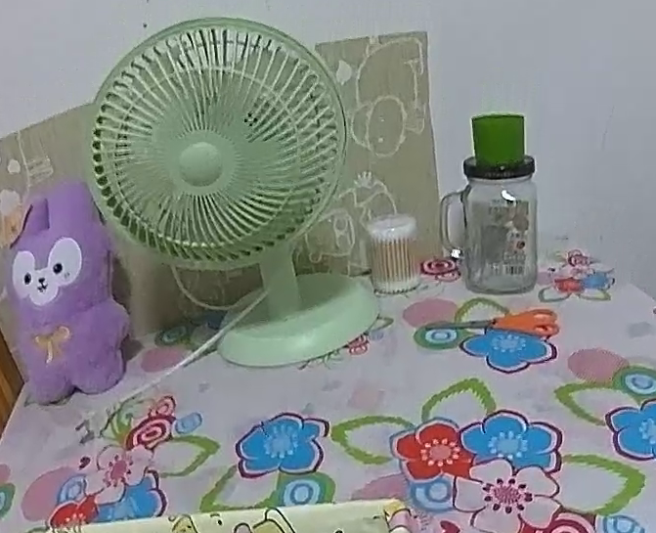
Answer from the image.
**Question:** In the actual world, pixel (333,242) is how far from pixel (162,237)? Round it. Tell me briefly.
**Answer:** As the crow flies, pixel (333,242) to pixel (162,237) is 27 cm.

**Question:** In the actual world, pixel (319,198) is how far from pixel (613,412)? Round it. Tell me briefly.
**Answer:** As the crow flies, pixel (319,198) to pixel (613,412) is 29 cm.

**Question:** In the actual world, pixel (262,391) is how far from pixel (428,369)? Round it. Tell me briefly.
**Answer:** As the crow flies, pixel (262,391) to pixel (428,369) is 15 cm.

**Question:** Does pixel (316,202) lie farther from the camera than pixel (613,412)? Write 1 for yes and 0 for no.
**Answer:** 1

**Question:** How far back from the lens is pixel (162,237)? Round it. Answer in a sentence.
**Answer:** Seen from the camera, pixel (162,237) lies at a depth of 49 cm.

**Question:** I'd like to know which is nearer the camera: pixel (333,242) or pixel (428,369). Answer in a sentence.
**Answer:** Comparing pixel (333,242) with pixel (428,369), the nearer to the camera is pixel (428,369).

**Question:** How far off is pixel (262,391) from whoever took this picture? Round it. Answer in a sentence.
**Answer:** From the viewpoint of this photo, pixel (262,391) is 53 cm away.

